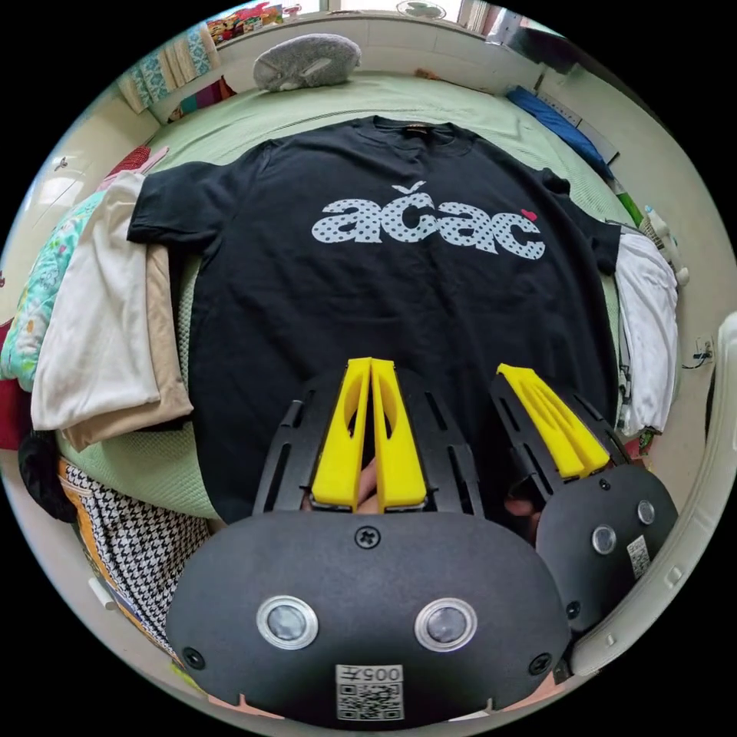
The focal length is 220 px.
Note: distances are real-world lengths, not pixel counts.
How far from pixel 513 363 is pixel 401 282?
150mm

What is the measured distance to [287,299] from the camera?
0.210m

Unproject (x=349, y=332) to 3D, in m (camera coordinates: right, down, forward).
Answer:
(-0.022, -0.041, 0.210)

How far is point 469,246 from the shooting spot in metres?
0.220

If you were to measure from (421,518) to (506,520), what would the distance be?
22.7cm

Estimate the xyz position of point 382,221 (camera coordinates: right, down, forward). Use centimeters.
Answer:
(1.4, -18.6, 22.5)

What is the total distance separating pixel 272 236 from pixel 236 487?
299 mm

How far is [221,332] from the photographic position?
20.5cm

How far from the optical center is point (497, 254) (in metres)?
0.218

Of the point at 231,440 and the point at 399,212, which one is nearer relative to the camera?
the point at 231,440

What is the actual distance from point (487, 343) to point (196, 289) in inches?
13.73

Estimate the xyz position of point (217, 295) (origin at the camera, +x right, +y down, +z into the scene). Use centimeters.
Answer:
(-18.2, -9.3, 20.6)

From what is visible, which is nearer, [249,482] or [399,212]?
[249,482]

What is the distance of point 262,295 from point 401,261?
0.158 metres

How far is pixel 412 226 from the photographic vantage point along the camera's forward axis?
223mm

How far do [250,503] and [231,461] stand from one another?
0.053m

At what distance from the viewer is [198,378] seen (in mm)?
202

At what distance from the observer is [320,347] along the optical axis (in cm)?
20.5

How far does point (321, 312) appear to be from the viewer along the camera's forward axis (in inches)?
8.32

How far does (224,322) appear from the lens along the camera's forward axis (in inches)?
8.09
